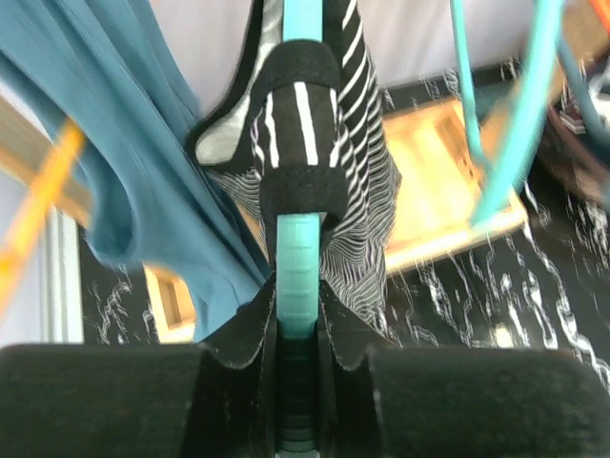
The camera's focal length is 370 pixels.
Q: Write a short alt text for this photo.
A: A dark gripper holds a teal bar in front of striped black-and-white fabric and blue cloth.
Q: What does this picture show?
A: A dark gripper grasps a teal bar with black-and-white striped fabric looped around it, with blue cloth on the left and a pale wooden piece over a dark marbled surface behind.
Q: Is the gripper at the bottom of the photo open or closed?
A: Closed on a teal bar
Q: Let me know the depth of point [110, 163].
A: Around 20.8 centimetres.
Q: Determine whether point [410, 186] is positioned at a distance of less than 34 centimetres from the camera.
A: No
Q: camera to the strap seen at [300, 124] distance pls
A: About 10.1 centimetres.
